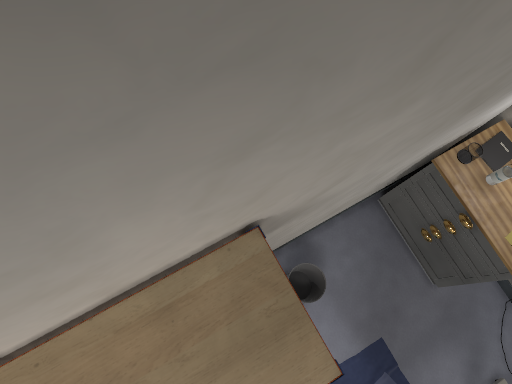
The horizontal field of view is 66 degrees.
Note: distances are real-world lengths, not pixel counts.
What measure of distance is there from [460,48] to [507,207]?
178.5cm

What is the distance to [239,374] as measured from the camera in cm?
87.6

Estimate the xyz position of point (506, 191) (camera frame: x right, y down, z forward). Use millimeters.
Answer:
(1297, -3, 2029)

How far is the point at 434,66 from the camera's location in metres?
0.562

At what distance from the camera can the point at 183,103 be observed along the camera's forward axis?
0.942 ft

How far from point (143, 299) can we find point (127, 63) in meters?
0.775

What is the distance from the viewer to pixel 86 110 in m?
0.235

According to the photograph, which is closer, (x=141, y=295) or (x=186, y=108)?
(x=186, y=108)

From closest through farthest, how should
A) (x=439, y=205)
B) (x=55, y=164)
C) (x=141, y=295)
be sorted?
(x=55, y=164)
(x=141, y=295)
(x=439, y=205)

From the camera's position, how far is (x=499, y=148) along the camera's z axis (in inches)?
82.21

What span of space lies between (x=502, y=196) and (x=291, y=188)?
167.1cm

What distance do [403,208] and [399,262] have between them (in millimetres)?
456

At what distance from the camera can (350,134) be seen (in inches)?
26.53

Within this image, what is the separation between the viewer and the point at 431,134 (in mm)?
1337

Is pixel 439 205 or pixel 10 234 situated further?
pixel 439 205

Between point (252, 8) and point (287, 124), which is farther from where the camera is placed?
point (287, 124)

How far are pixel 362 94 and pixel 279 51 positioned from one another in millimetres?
241

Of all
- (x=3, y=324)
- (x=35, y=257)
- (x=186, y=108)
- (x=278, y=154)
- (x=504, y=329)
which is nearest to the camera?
(x=186, y=108)

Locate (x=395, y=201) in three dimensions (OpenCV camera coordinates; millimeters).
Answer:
(921, 63, 2587)

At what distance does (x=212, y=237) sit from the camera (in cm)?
88.0

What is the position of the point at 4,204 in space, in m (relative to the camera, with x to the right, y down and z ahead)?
(-0.181, 0.009, 0.282)

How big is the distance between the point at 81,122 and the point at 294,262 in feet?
8.268

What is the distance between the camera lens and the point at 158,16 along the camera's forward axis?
0.197 m
